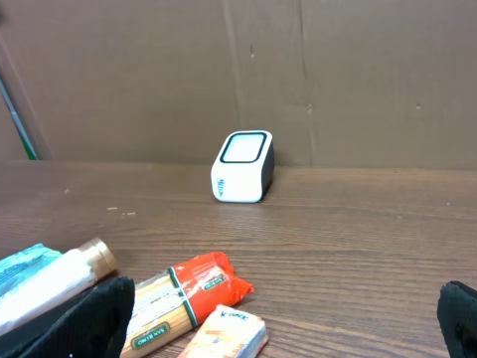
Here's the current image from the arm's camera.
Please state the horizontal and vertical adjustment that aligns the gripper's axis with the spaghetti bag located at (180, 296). 10.4 cm left, 16.4 cm down
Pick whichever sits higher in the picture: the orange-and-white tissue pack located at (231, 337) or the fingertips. the fingertips
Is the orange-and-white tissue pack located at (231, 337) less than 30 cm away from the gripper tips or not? yes
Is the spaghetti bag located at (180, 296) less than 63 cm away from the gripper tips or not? yes
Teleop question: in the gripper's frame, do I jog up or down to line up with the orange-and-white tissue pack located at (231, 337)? down
